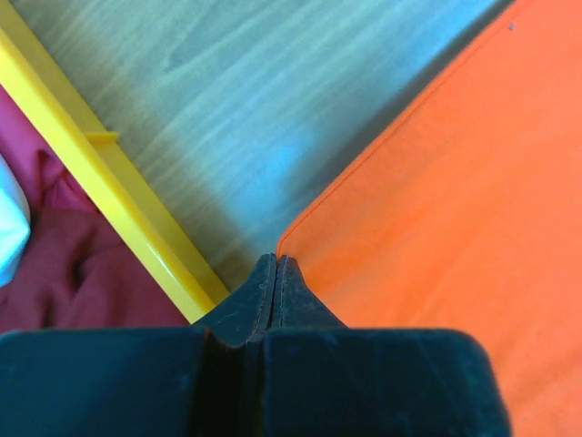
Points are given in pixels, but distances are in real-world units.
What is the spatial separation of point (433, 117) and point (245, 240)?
133mm

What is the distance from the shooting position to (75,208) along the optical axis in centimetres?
19.4

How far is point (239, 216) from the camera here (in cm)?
22.7

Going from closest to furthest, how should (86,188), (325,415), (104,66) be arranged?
(325,415) → (86,188) → (104,66)

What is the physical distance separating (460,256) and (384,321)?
62 mm

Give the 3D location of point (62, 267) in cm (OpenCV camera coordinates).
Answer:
(-12.2, 2.3, 18.6)

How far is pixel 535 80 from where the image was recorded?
0.186 m

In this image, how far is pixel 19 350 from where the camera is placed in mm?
32

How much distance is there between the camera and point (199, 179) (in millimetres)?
224

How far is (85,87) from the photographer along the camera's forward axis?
21.8 cm

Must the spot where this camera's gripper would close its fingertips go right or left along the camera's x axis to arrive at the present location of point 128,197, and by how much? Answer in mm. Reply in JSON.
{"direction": "left", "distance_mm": 75}

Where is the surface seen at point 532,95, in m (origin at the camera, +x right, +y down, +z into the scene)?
(0.127, -0.068, 0.188)

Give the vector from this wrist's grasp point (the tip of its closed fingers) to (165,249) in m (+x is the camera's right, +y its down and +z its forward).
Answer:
(-0.057, -0.003, 0.026)

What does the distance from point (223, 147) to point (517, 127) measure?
167 millimetres

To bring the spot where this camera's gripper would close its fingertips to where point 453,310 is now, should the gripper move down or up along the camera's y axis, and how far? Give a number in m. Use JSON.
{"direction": "down", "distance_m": 0.038}

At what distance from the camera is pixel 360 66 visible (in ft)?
0.655

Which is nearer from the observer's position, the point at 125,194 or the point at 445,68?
the point at 125,194

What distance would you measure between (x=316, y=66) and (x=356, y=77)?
0.024 meters

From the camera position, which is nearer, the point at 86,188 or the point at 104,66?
the point at 86,188

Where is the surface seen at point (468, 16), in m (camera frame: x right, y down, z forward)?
(0.094, -0.111, 0.189)

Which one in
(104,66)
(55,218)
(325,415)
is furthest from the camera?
(104,66)

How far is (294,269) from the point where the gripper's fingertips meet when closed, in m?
0.027

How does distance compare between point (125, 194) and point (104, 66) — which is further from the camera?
point (104, 66)

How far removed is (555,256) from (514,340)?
0.059m

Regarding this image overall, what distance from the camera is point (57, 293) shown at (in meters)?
0.187

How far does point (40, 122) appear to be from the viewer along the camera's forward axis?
15.9 centimetres

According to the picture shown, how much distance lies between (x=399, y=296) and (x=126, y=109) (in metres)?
0.205
